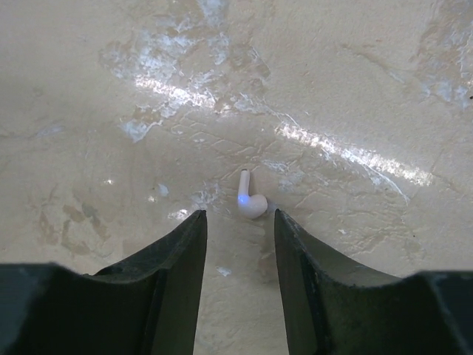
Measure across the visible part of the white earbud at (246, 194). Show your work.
True size ≈ 2.5 cm
Edge pixels: (239, 183), (259, 215)
Apparent size = √((259 - 239)² + (215 - 183)²) = 38 px
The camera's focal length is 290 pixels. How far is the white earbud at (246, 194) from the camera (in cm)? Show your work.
Depth = focal length × true size / apparent size = 290 × 2.5 / 38 = 19.1 cm
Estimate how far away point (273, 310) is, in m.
0.192
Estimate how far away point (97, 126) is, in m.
0.211
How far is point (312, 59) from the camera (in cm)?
18.6
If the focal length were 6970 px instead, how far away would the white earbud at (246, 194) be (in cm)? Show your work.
Depth = focal length × true size / apparent size = 6970 × 2.5 / 38 = 458.6 cm
